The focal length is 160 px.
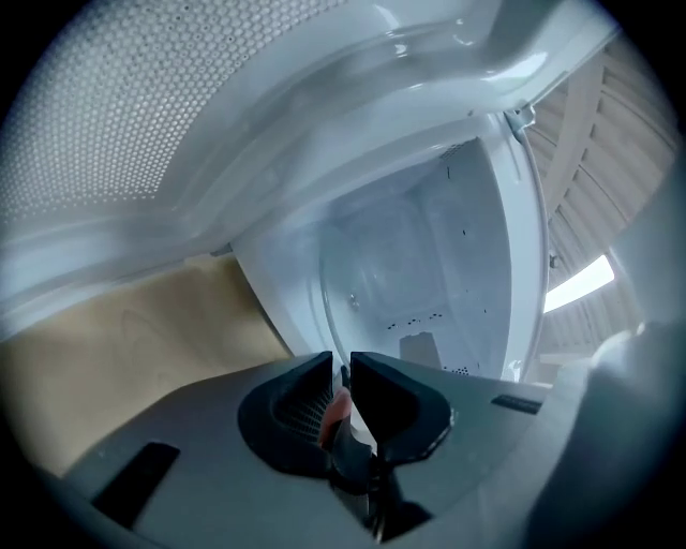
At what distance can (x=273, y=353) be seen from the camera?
16.7 centimetres

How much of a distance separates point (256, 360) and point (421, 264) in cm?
35.1

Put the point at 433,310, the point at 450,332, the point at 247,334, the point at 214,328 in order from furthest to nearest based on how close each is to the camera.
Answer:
the point at 433,310 → the point at 450,332 → the point at 247,334 → the point at 214,328

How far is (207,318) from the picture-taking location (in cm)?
11.5

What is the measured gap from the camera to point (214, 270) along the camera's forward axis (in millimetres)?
134

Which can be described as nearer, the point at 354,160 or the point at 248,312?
the point at 354,160

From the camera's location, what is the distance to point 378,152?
0.073 meters

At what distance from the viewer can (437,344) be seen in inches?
10.67

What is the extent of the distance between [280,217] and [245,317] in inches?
4.40

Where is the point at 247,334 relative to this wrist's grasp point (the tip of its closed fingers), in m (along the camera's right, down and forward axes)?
(-0.106, 0.007, 0.036)

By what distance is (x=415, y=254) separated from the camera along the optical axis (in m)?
0.341

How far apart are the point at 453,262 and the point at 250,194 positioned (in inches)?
12.60

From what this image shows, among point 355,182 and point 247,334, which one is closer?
point 355,182

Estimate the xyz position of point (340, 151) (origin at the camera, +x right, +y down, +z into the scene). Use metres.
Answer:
(-0.001, -0.057, 0.065)

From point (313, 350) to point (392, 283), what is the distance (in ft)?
0.899

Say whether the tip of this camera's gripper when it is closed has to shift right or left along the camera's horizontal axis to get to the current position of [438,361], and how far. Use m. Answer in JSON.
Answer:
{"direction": "right", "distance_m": 0.157}

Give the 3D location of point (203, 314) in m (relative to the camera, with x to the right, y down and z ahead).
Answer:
(-0.121, 0.035, 0.113)

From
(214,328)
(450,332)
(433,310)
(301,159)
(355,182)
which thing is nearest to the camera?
(301,159)

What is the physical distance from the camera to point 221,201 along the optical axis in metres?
0.065

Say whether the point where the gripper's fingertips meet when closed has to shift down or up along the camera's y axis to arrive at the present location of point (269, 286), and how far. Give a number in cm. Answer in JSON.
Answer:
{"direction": "up", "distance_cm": 4.2}

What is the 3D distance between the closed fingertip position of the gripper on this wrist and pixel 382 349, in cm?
25.1

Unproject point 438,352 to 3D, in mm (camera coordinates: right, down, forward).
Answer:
(175, 142, 255)

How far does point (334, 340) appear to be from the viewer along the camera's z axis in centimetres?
21.1

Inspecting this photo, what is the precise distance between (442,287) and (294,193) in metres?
0.366

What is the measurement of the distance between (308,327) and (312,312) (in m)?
0.023

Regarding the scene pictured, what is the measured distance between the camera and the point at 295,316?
152 mm
